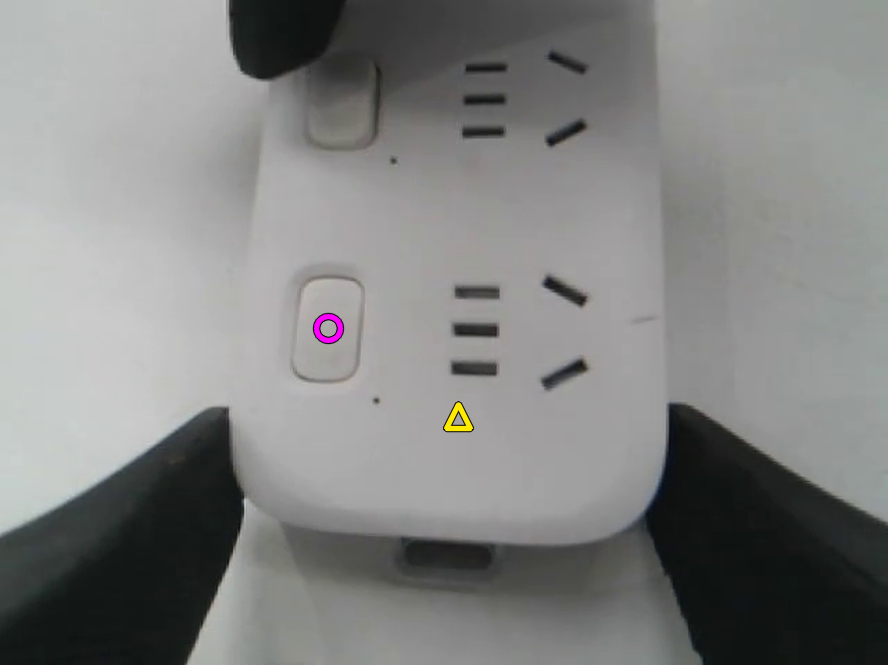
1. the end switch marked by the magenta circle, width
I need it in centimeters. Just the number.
1.1
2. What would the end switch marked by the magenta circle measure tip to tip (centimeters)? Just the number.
1.8
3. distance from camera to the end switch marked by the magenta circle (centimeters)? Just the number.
11.5
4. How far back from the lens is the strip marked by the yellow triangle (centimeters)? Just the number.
10.8
